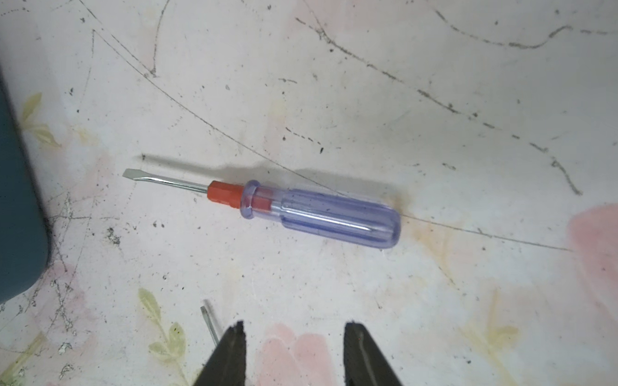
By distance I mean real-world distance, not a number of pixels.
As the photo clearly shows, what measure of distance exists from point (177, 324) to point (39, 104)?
0.597ft

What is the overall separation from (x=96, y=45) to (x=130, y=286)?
0.157 meters

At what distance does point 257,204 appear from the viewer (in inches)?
6.49

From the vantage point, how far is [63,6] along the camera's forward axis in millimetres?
194

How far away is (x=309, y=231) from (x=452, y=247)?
71mm

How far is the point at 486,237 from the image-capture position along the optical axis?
0.514 feet

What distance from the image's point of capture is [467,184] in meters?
0.154

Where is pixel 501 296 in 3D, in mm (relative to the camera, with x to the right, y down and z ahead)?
(92, 46, 160)

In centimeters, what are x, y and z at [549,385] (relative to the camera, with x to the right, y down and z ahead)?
(11.3, 8.5, 16.2)

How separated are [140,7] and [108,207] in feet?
0.421

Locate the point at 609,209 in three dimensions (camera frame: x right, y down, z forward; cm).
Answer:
(12.9, 0.6, 14.2)

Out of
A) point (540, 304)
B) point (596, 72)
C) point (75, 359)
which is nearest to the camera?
point (596, 72)

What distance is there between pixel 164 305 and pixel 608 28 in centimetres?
27.5

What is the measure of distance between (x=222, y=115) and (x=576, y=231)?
18.3 centimetres

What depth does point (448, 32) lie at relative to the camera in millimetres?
143

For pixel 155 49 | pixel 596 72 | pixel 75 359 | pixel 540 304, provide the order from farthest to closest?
pixel 75 359
pixel 155 49
pixel 540 304
pixel 596 72

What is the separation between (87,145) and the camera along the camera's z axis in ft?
0.686

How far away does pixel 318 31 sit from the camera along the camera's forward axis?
157 millimetres

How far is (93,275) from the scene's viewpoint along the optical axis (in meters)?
0.228

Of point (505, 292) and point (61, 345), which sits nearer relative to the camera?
point (505, 292)

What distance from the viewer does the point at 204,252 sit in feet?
0.654

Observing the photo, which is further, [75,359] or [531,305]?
[75,359]

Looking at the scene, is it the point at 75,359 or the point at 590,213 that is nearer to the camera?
the point at 590,213
